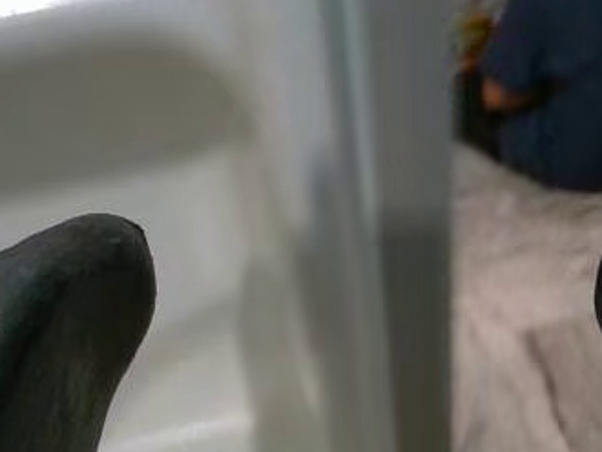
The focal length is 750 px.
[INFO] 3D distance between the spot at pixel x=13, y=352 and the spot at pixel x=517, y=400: 99.2 centimetres
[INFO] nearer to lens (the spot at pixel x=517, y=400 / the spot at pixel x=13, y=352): the spot at pixel x=13, y=352
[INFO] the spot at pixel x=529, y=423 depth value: 95.8 centimetres
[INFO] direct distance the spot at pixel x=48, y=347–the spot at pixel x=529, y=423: 97.4 centimetres
